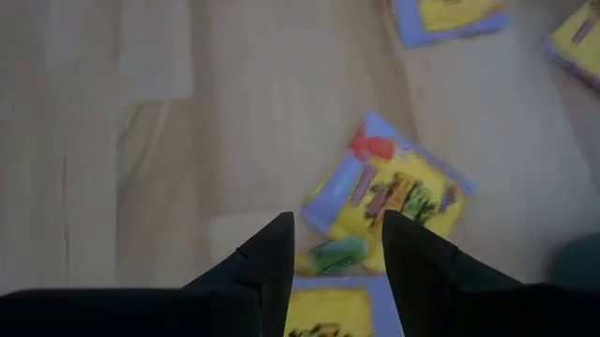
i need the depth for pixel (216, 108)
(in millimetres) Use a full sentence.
Relative to the camera, pixel (216, 108) sits at a depth of 191 millimetres.
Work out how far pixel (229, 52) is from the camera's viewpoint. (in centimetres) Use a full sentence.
The range from the camera to pixel (229, 52) is 20.2 centimetres.
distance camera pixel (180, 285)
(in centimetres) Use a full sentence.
The depth of pixel (180, 285) is 16.1 centimetres.
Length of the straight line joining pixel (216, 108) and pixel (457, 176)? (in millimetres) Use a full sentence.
Going straight from pixel (216, 108) to pixel (457, 176) covers 155 millimetres.
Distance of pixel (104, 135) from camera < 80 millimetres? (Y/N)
N
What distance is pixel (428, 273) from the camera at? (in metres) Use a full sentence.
Pixel (428, 273) is at a depth of 0.069 metres.
